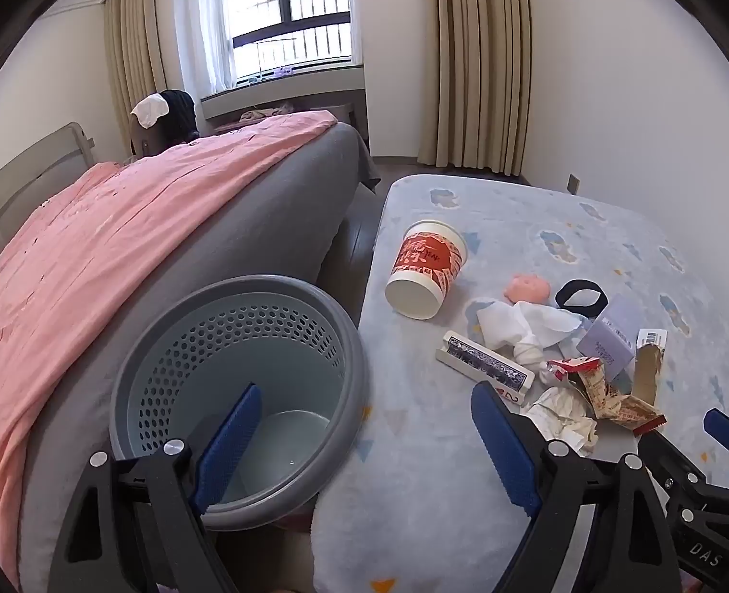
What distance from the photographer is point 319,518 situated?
0.155 metres

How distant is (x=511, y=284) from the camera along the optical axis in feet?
0.952

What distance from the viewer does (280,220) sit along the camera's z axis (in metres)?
0.556

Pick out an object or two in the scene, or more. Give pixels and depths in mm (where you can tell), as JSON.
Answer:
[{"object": "grey bin", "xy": [240, 395]}, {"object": "barred window", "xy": [288, 30]}, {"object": "bed", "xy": [124, 237], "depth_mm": 344}]

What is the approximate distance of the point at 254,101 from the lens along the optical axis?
6.222 ft

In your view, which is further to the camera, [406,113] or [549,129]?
[406,113]

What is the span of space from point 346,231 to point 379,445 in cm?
122.5

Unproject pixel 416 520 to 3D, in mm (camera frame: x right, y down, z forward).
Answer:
(34, 146, 151)

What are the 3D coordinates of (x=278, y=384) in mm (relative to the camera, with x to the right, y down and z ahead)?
(-133, 134, 426)

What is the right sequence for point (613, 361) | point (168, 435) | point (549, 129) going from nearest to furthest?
1. point (613, 361)
2. point (168, 435)
3. point (549, 129)

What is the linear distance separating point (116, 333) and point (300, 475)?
0.291 m

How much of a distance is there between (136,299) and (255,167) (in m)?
0.384

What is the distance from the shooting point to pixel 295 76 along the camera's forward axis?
5.701 feet

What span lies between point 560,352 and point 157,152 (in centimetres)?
219.4

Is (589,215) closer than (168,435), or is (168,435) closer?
(168,435)

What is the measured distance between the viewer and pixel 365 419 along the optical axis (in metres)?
0.212

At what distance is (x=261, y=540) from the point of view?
0.442 meters

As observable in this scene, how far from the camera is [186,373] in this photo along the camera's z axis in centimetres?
32.3
